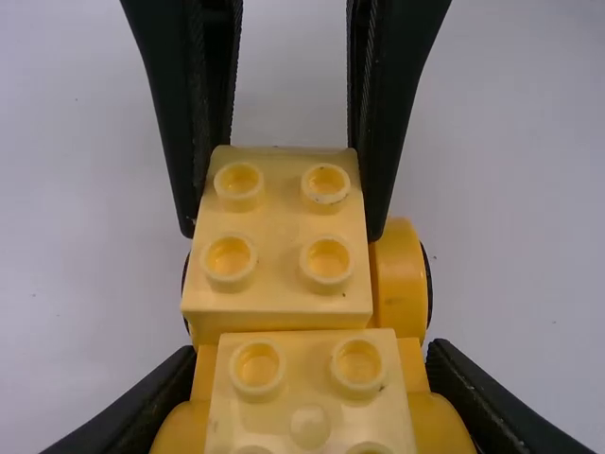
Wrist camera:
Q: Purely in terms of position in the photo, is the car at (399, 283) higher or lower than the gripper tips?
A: higher
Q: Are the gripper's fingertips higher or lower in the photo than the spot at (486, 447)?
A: higher
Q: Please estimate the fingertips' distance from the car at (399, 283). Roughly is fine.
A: 3 centimetres
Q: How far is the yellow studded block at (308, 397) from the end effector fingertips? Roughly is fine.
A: 4 centimetres
